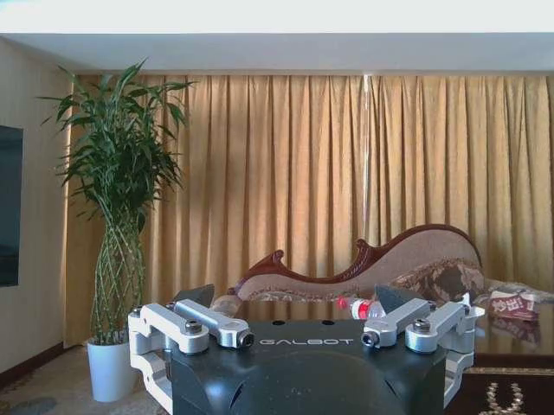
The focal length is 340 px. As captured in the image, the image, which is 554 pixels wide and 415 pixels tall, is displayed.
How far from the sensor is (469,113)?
9.597ft

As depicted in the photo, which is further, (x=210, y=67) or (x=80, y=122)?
(x=210, y=67)

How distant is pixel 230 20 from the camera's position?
6.915 ft

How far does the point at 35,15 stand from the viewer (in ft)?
6.997

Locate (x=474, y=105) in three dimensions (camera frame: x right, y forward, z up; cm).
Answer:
(169.5, 292.1, 92.7)

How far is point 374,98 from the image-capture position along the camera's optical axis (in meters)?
2.920

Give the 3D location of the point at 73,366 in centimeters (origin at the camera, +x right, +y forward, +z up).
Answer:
(-154.0, 253.3, -115.7)

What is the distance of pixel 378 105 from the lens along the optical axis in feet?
9.586

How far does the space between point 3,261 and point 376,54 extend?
8.952 ft

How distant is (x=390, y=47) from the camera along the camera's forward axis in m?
2.301

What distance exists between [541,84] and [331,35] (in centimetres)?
209.8

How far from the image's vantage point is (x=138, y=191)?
7.145 feet

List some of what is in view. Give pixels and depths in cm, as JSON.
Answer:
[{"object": "bottle", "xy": [357, 306], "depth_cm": 89.3}]

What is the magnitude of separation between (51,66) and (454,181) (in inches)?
133.15

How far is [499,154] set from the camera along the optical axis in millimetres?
2890

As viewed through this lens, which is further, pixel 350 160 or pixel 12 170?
pixel 350 160

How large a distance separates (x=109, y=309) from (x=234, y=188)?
1.307 meters
